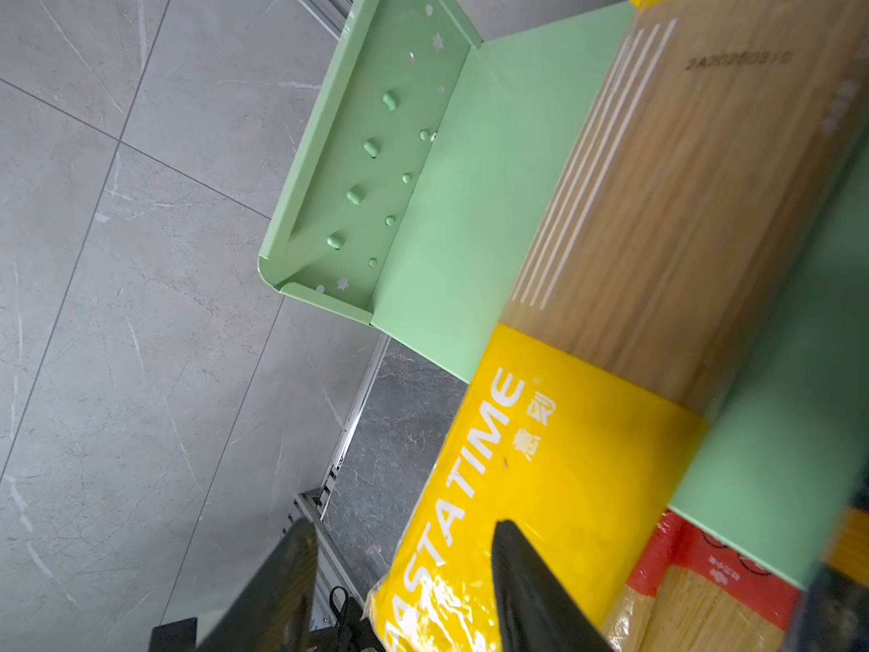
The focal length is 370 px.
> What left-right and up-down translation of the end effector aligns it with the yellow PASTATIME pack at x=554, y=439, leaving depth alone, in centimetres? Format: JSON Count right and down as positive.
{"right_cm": 4.5, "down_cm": -0.8}
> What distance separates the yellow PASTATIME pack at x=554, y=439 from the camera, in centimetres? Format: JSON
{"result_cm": 11.3}
